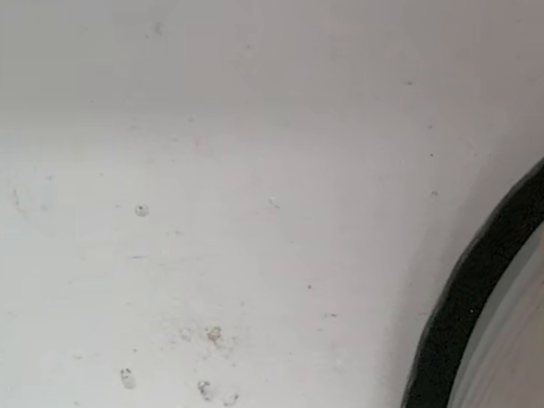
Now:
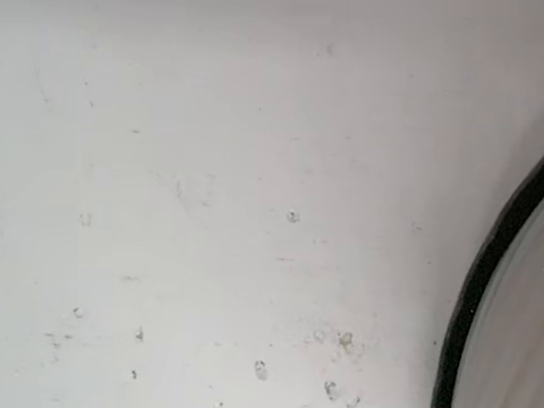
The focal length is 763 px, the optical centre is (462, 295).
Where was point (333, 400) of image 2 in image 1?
[209, 400]
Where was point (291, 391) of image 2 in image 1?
[163, 397]
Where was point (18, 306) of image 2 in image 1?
out of view
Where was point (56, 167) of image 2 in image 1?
out of view
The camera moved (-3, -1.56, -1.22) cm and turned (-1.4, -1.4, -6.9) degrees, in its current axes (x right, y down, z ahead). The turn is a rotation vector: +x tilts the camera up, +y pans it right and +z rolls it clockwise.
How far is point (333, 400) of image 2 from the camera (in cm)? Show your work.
Match in image 1: (209, 400)
Lens distortion: small, but non-square pixels can throw off triangulation
Depth ~ 23.2 cm
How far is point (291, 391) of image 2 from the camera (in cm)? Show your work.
Match in image 1: (163, 397)
Lens distortion: small, but non-square pixels can throw off triangulation
Depth ~ 23.1 cm
